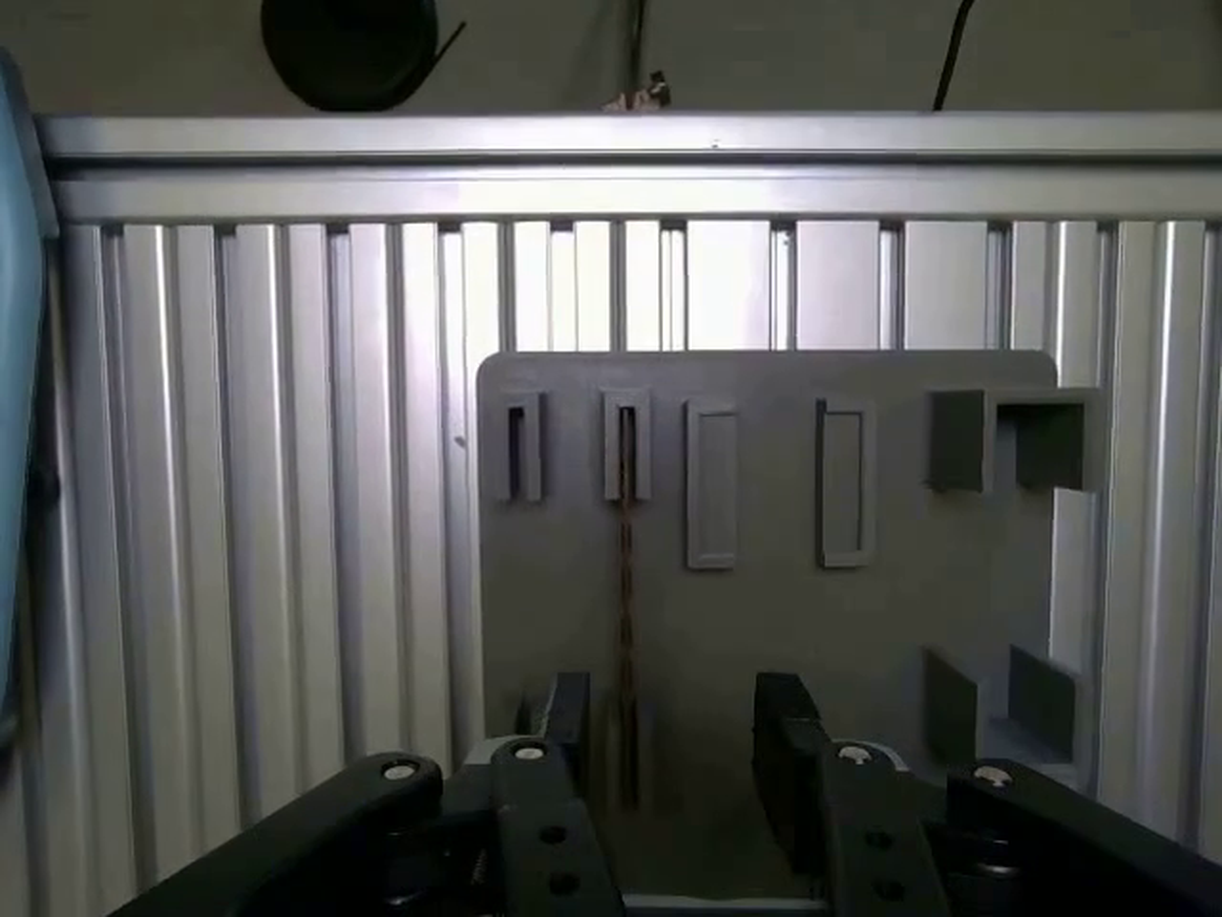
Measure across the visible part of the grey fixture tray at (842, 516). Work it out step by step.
Physical span ≈ 20.5 cm
Opposite edges: (483, 625), (1046, 621)
Span in the image = √((1046 − 483)² + (625 − 621)²) = 563 px
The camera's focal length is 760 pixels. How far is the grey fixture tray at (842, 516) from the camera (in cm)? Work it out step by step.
Depth = focal length × physical span ÷ span in the image = 760 × 20.5 ÷ 563 = 27.7 cm
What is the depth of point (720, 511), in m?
0.261
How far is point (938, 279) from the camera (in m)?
0.271
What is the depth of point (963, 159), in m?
0.268
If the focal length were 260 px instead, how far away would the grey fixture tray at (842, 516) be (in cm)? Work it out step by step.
Depth = focal length × physical span ÷ span in the image = 260 × 20.5 ÷ 563 = 9.5 cm
